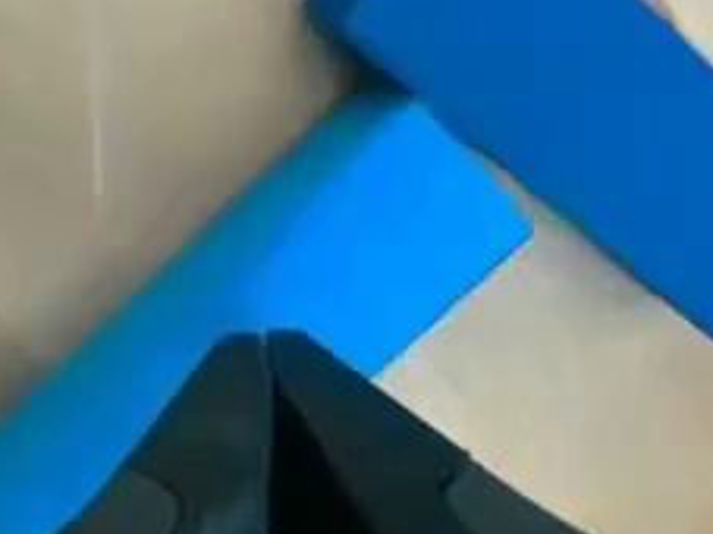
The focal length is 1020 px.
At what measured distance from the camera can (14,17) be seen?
11.4 cm

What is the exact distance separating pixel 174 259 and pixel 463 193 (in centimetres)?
3.7

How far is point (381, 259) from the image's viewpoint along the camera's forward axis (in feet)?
0.41

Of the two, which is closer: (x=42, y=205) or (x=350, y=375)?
(x=350, y=375)

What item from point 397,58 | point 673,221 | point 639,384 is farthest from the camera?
point 639,384

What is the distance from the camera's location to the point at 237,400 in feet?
0.27

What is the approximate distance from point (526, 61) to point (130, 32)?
1.86 inches

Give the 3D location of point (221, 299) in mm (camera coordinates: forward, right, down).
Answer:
(124, -17, 4)

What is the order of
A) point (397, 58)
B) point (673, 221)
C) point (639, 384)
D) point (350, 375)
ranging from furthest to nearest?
point (639, 384)
point (673, 221)
point (397, 58)
point (350, 375)

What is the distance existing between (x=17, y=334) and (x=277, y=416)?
0.195 feet

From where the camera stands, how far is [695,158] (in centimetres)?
13.8

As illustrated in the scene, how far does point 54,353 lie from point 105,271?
0.045 feet

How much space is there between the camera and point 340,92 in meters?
0.13

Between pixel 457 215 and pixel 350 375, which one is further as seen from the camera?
pixel 457 215

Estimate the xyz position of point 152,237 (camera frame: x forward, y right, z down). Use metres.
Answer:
(0.130, -0.027, -0.004)

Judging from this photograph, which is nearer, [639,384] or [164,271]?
[164,271]

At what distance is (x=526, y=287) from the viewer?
0.15 meters

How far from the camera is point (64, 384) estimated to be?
0.418ft

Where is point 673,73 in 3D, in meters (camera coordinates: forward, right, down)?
(0.132, 0.038, -0.024)

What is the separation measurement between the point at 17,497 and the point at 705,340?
3.98 inches

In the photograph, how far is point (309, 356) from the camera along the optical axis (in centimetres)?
9.5

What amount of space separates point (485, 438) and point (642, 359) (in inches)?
1.01

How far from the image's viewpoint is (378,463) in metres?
0.08
